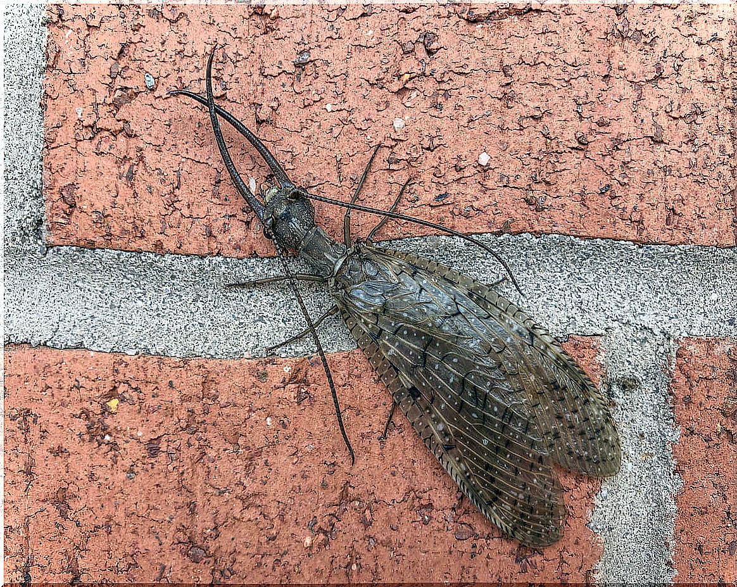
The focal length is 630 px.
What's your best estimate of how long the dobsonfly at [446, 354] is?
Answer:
around 96 mm
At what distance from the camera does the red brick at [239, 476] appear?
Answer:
around 101 mm
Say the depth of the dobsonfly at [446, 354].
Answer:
around 106 mm
